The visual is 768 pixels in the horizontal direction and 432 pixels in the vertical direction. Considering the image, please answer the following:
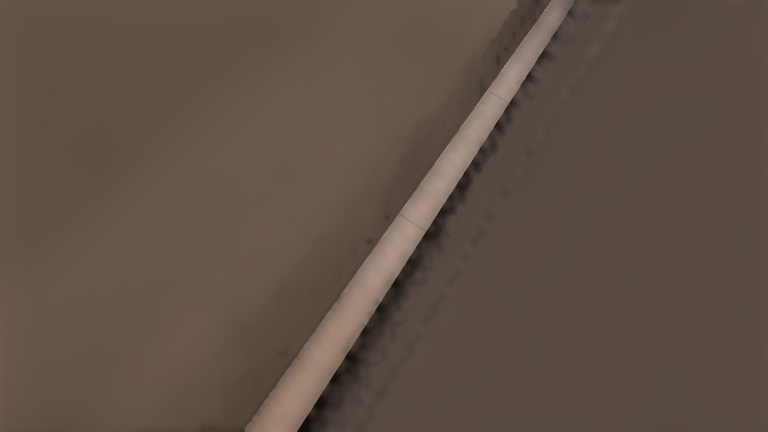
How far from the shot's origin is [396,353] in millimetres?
117

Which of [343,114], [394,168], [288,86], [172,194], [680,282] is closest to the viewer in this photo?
[680,282]

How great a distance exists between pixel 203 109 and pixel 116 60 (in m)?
0.028

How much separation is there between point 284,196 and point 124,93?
109mm

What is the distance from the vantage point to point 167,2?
0.071 metres

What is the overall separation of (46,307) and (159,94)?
0.169 ft

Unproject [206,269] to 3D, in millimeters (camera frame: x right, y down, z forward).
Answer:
(-64, 19, 153)

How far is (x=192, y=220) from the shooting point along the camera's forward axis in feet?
0.402

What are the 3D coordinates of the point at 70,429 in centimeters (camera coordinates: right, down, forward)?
(-9.8, 6.7, 13.1)

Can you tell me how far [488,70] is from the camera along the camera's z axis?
790mm

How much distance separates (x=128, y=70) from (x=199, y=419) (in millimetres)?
298

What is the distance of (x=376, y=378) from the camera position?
0.125 m

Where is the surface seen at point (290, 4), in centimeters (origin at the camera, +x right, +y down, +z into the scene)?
(-2.3, -5.2, 10.3)

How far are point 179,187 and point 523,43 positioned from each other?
139.8 centimetres

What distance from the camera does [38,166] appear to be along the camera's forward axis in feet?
0.222

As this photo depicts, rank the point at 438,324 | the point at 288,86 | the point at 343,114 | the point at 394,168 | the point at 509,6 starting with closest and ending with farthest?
the point at 438,324, the point at 288,86, the point at 343,114, the point at 394,168, the point at 509,6

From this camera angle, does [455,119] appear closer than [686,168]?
No

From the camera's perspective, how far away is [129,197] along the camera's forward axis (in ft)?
0.301

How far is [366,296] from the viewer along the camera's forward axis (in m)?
0.801

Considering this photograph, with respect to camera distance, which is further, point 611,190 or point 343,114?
point 343,114

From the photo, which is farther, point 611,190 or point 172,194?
point 172,194

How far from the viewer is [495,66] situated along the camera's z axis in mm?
899

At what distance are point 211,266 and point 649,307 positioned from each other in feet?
0.504
